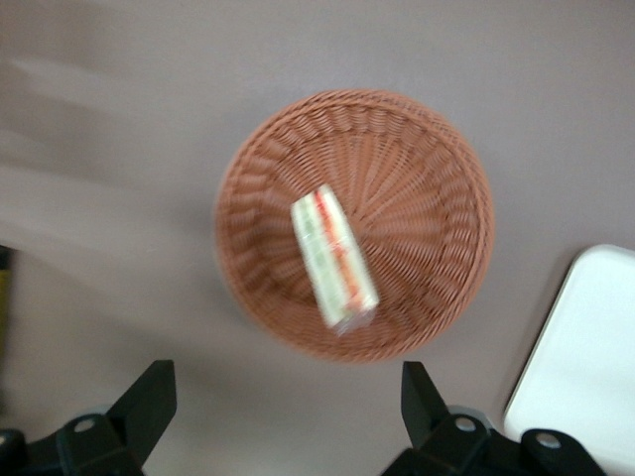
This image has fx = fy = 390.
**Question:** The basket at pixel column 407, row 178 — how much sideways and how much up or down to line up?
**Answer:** right: 111 mm, up: 78 mm

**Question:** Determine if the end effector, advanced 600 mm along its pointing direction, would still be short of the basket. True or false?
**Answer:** false

